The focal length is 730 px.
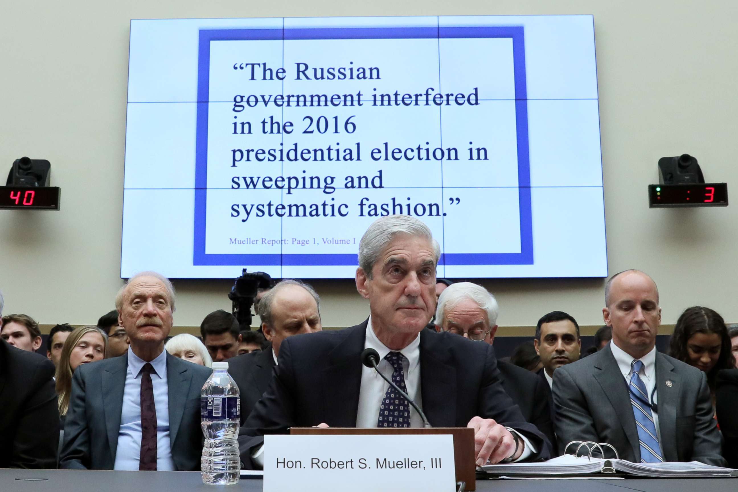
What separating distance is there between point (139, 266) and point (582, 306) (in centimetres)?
331

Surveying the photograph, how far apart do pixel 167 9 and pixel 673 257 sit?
4430mm

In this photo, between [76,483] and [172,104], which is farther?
[172,104]

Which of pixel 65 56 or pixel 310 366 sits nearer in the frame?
pixel 310 366

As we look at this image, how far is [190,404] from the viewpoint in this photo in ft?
8.87

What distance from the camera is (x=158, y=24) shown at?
570 centimetres

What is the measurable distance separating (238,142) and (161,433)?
3.28 m

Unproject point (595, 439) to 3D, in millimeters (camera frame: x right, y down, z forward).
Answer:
(816, 697, 2646)

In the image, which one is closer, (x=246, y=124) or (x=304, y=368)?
(x=304, y=368)

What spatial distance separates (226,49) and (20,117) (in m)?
1.72

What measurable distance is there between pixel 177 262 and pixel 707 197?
3948mm

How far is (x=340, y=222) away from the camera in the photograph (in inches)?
215

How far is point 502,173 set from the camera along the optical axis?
5.50 meters

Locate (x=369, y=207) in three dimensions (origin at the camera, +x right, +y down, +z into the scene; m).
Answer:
(0.00, -0.29, 5.48)

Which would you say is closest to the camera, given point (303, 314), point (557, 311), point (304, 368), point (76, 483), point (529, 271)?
point (76, 483)

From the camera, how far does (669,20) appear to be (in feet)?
19.2

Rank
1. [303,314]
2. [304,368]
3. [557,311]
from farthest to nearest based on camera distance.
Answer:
[557,311], [303,314], [304,368]

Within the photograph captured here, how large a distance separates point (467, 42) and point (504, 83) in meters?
0.44

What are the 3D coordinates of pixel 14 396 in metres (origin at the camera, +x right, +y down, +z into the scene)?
(-1.11, 0.47, 2.30)

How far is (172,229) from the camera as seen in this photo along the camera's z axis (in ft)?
17.8

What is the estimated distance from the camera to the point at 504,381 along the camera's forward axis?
276 centimetres

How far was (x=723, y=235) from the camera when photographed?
18.6ft

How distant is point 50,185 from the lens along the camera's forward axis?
5723mm
